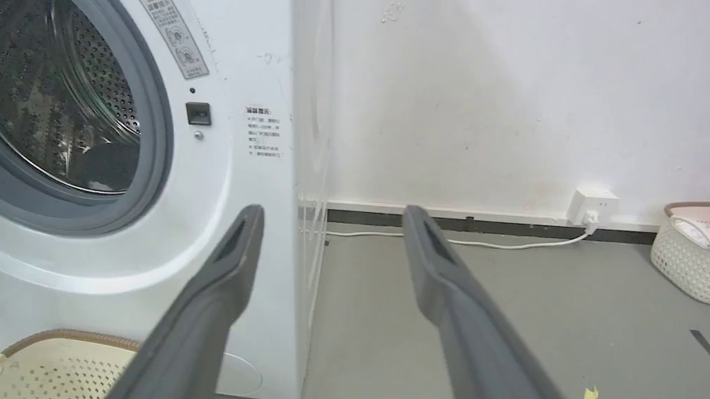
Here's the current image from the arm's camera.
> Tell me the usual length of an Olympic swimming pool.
50 metres
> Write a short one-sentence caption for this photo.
A robot's gripper reaches into a laundry area.
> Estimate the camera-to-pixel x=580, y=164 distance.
0.897 m
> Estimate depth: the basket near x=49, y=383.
0.472 m
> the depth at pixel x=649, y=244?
1.005 m
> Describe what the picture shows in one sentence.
Two grey gripper fingers are in front of a white front-loading washing machine, with woven-look baskets on either side, a grey floor and a white cable running to a socket by the pale wall.
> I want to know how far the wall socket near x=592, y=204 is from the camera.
0.920 m
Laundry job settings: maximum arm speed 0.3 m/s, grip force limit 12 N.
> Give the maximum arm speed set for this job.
0.3 m/s
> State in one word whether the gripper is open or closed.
Open
